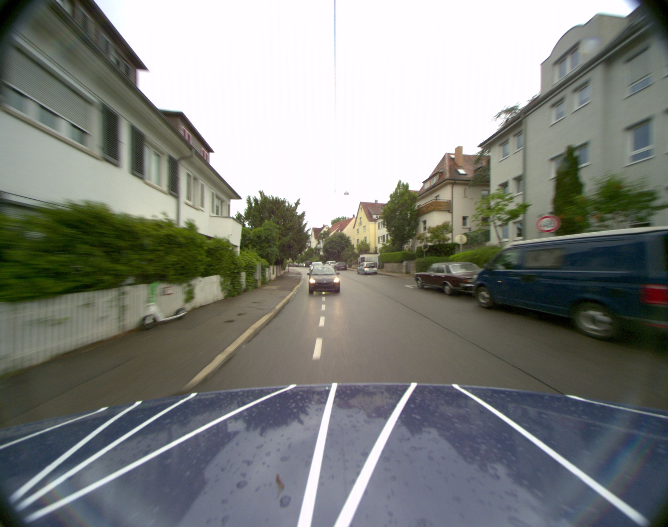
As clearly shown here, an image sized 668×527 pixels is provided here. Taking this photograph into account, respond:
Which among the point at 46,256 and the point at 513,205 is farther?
the point at 513,205

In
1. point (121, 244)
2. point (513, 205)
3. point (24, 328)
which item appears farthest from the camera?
point (513, 205)

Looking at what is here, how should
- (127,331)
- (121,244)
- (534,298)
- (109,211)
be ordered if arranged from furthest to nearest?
(109,211)
(534,298)
(127,331)
(121,244)

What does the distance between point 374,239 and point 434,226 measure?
103 ft

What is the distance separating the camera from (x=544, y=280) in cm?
528

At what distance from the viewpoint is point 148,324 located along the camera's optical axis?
5.30m

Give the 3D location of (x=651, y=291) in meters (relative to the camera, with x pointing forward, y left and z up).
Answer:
(3.59, -4.84, -0.39)

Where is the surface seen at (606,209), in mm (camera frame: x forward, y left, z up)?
(7334, -8463, 1777)

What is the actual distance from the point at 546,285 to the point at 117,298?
9295 mm

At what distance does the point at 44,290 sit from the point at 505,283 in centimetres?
951

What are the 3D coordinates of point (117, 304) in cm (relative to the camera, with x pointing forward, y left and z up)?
(489, 453, -81)

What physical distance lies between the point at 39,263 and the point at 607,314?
951 cm

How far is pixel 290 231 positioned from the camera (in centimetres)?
2401

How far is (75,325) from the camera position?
4046 millimetres

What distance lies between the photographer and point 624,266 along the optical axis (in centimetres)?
390

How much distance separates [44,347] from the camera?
3591mm

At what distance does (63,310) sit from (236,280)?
22.0 feet

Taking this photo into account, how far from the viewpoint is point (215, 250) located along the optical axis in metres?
9.10

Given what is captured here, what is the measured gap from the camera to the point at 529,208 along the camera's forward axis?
532 inches

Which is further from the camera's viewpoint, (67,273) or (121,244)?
(121,244)

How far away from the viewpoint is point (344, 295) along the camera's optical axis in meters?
11.9

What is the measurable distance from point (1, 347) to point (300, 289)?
39.3 feet

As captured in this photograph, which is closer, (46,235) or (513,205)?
(46,235)
